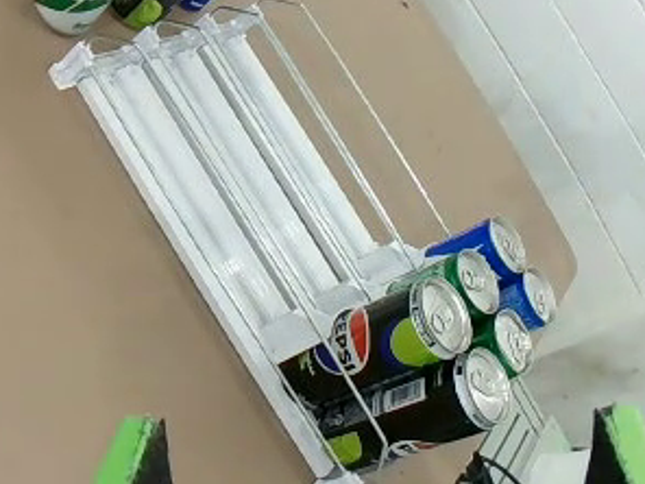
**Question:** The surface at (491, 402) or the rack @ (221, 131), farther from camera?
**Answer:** The rack @ (221, 131)

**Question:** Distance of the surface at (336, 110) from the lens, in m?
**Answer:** 0.794 meters

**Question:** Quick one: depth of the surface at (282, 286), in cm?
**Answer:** 61.6 centimeters

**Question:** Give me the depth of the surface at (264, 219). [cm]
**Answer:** 63.2 centimeters

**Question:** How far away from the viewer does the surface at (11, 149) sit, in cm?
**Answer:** 48.6 centimeters

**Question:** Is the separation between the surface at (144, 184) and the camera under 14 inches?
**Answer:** No

